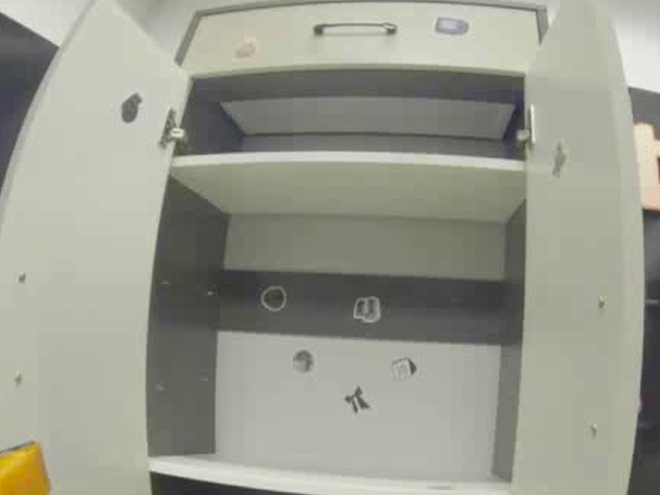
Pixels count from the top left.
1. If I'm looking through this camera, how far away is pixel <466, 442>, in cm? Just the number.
74.4
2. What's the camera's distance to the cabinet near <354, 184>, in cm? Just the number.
71.4
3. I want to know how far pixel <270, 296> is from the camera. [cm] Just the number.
87.4
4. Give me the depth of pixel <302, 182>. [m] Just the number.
0.726
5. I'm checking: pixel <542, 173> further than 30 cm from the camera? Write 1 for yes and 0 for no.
1
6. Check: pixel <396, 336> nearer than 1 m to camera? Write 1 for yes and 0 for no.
1
